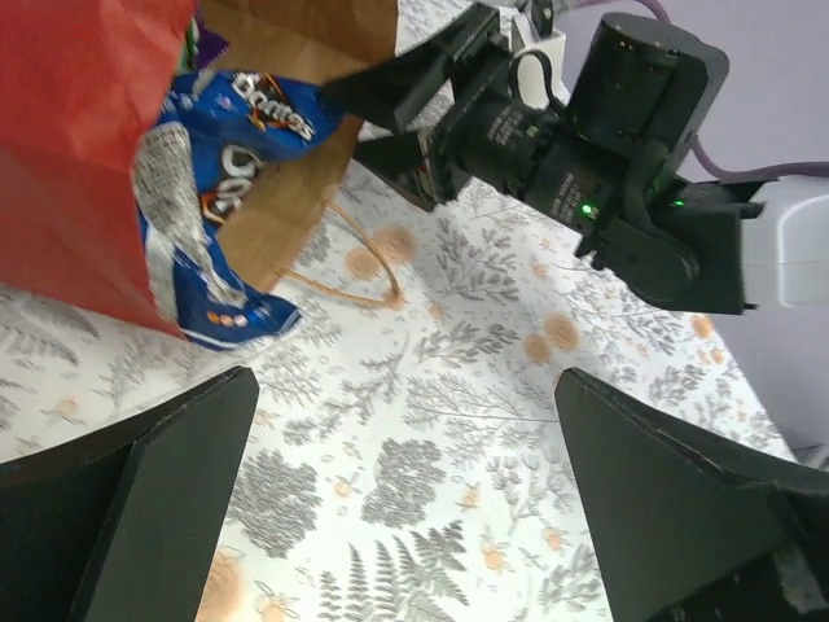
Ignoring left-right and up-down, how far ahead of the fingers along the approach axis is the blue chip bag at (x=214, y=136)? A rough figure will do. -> 8 in ahead.
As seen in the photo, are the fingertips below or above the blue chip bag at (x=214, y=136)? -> In the photo, the fingertips are below the blue chip bag at (x=214, y=136).
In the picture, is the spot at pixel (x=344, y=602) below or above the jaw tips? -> The spot at pixel (x=344, y=602) appears below the jaw tips in the picture.
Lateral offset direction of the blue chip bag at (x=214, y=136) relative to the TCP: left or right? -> The answer is left.
